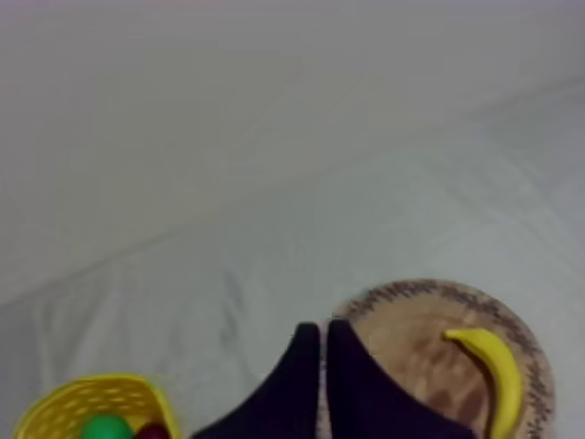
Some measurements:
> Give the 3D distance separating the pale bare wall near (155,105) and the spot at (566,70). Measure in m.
0.850 meters
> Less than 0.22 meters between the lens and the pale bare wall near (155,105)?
Nope
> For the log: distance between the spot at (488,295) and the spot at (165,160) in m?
0.458 meters
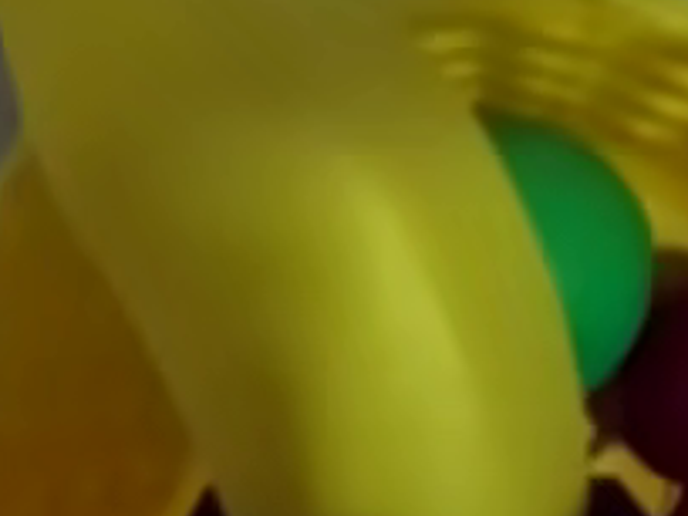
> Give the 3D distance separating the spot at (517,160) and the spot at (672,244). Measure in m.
0.052 meters
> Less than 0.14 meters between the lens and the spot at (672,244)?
Nope
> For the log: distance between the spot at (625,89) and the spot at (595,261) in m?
0.035 meters
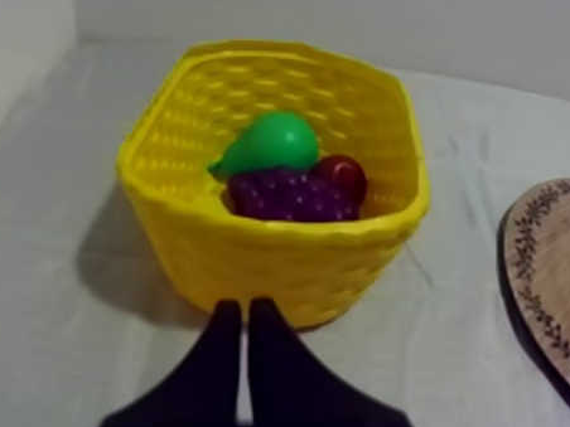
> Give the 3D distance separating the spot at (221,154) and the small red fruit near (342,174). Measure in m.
0.112 meters
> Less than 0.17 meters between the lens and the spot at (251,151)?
Nope
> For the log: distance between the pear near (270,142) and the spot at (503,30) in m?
0.426 meters
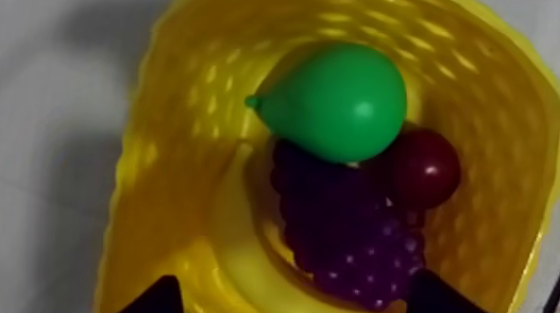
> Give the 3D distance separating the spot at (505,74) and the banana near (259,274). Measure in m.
0.172 meters
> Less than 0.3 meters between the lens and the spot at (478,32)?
Yep
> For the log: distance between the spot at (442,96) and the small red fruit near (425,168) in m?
0.042 meters
